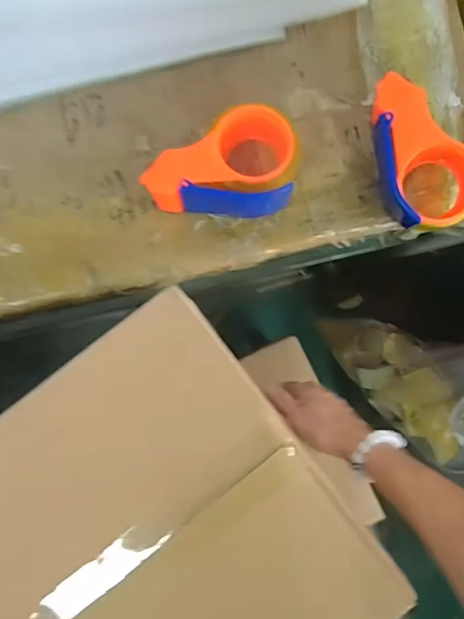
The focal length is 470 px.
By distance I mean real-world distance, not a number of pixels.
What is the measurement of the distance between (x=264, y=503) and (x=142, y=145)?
393 millimetres

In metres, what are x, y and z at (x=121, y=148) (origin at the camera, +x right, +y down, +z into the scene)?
(-0.124, -0.181, 0.529)

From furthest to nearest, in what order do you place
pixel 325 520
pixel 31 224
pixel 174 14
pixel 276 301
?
pixel 276 301, pixel 174 14, pixel 31 224, pixel 325 520

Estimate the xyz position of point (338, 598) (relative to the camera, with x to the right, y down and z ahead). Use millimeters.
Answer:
(82, 223, 362)

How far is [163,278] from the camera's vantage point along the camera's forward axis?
0.510 metres

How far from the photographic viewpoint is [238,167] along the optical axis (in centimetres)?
51.9

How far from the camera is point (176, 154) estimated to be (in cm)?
45.8

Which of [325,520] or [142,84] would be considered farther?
[142,84]

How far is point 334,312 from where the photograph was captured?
1.325 m

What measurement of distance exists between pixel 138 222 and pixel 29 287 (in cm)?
13.7

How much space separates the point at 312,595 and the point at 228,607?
74mm

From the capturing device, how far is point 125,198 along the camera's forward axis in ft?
1.717

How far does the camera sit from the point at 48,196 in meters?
0.518

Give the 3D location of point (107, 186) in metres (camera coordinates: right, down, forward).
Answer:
(-0.138, -0.138, 0.524)

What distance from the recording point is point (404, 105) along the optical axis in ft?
1.480

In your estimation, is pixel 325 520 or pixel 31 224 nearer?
pixel 325 520

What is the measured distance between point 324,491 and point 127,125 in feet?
1.410

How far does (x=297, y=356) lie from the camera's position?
2.257 feet

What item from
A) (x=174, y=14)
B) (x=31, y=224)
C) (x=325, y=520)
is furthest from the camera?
(x=174, y=14)

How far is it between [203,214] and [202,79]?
152 mm

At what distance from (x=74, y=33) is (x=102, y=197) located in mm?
468

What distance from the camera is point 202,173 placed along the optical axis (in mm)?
468

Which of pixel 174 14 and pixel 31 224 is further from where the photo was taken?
pixel 174 14
